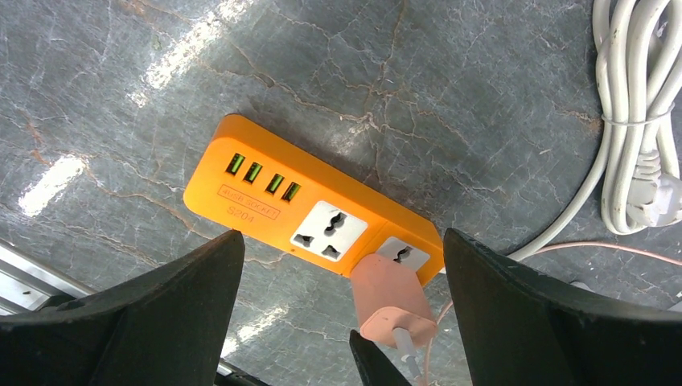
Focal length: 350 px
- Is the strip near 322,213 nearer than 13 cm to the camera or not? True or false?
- false
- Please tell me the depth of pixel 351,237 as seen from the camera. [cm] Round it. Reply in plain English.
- The depth is 20 cm.
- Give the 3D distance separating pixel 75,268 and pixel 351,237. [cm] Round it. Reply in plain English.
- approx 19 cm
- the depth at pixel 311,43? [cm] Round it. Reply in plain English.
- Around 18 cm.
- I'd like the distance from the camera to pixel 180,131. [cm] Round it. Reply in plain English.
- It's roughly 19 cm from the lens.
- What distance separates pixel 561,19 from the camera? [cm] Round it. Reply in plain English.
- That's 18 cm.
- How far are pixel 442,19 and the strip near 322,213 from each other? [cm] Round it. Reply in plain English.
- About 12 cm.
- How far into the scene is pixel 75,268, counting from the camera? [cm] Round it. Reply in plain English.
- I'd estimate 23 cm.
